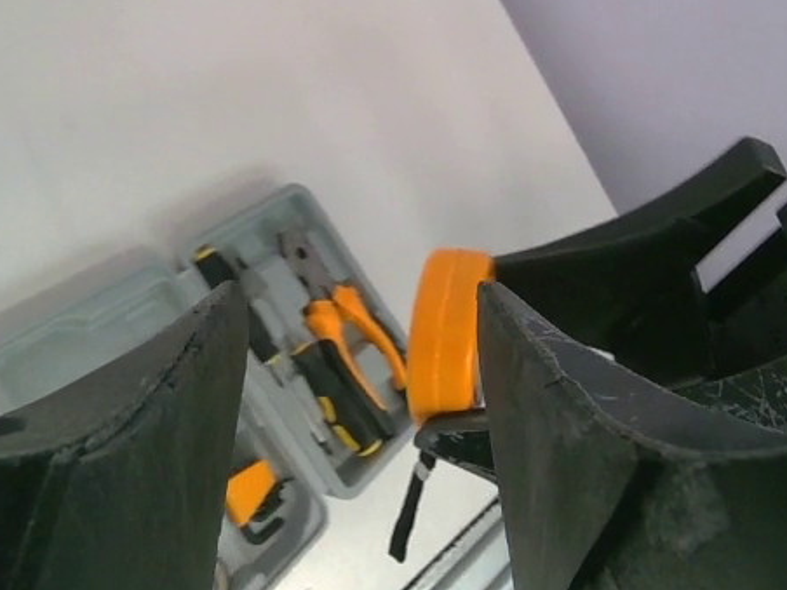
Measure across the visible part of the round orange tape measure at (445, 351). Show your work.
Actual size ≈ 5.2 cm
Edge pixels: (438, 414), (458, 250)
Size in the image = sqrt((458 - 438)^2 + (414 - 250)^2) = 165 px
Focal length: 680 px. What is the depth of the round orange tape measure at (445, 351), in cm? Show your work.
Distance = focal length * actual size / size in the image = 680 * 5.2 / 165 = 21.4 cm
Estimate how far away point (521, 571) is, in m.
0.110
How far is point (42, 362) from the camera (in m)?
0.381
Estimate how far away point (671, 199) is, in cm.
23.5
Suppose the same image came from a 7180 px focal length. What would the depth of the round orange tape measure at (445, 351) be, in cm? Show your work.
Distance = focal length * actual size / size in the image = 7180 * 5.2 / 165 = 226.3 cm
